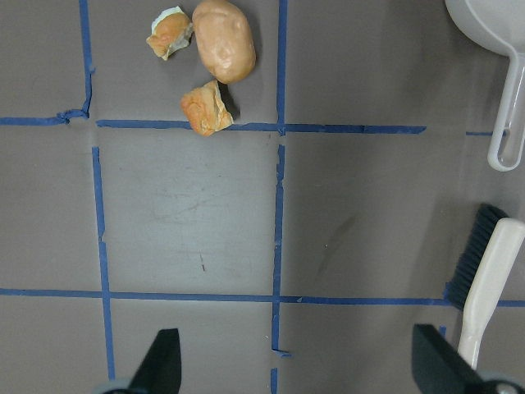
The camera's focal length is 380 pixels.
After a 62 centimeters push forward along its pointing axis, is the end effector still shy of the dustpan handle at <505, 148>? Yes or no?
No

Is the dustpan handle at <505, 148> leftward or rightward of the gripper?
Right, as far as I can tell.

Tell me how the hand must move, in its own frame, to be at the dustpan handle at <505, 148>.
Move the gripper 25.0 centimeters right, 8.3 centimeters up and 26.9 centimeters forward.

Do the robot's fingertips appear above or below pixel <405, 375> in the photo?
In the photo, the robot's fingertips are above pixel <405, 375>.

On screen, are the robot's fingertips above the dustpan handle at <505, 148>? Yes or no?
No.

